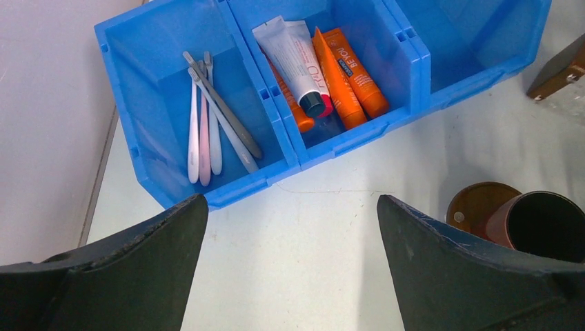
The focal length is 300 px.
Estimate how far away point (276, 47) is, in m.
0.395
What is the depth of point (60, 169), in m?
0.393
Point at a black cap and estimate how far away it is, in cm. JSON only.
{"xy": [311, 103], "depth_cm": 34.8}
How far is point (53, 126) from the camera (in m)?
0.380
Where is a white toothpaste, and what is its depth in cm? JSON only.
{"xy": [273, 37], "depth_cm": 40.8}
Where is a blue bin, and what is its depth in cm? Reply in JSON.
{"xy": [439, 47], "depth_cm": 42.1}
